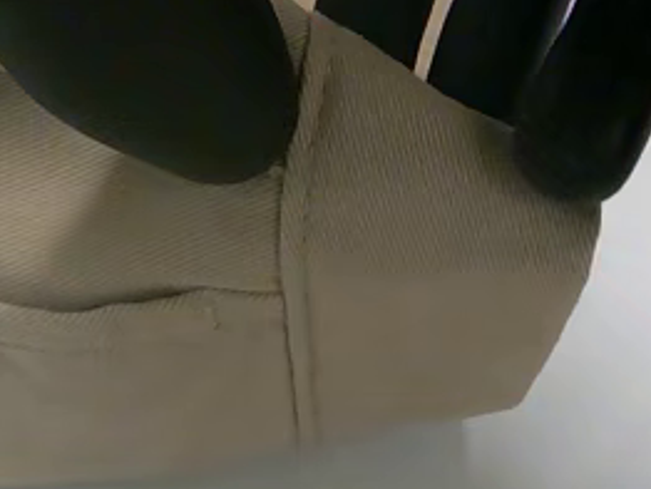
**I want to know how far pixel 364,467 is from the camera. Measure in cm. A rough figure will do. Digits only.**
20

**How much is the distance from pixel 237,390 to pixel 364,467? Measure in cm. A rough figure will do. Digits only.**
5

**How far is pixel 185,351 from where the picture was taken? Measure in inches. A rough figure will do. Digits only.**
6

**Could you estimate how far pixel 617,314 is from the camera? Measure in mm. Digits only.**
278

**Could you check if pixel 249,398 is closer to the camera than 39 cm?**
yes

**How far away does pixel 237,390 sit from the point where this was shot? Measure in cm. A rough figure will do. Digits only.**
16

